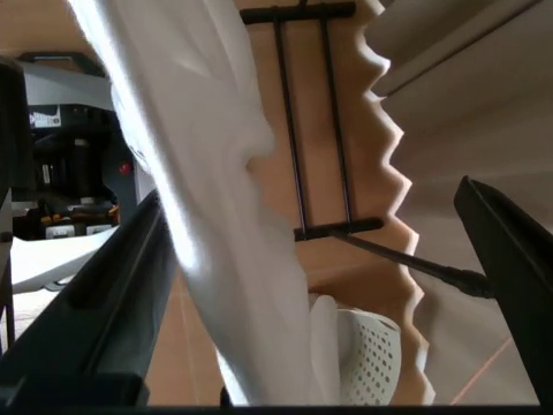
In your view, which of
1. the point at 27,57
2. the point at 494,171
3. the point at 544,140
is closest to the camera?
the point at 544,140

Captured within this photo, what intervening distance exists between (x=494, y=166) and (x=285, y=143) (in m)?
0.654

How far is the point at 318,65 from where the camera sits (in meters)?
1.289

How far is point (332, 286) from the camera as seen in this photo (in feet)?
4.368

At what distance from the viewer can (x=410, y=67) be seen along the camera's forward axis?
110.0 centimetres

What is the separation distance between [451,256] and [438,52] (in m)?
0.602

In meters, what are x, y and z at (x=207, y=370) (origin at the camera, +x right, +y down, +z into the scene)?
(-0.238, 0.569, 1.316)

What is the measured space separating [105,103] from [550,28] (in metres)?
0.982

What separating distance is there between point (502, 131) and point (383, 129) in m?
0.535

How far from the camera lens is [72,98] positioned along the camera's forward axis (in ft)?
3.181

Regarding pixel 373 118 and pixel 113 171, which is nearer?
pixel 113 171

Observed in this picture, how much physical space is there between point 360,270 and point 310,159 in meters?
0.436

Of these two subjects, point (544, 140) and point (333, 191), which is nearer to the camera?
point (544, 140)

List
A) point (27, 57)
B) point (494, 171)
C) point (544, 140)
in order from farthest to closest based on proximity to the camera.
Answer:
point (27, 57) > point (494, 171) > point (544, 140)

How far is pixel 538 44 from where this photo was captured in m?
0.673

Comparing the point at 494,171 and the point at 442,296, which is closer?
the point at 494,171

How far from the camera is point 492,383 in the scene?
1.004 m

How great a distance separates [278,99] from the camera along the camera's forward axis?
1.280 meters

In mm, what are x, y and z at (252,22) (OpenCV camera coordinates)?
(-78, -617, 1255)

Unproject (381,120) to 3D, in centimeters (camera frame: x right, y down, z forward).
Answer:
(37.8, -31.1, 132.5)

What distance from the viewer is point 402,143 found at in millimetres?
1321

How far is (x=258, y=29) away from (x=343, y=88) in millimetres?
349

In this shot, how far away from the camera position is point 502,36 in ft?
2.392
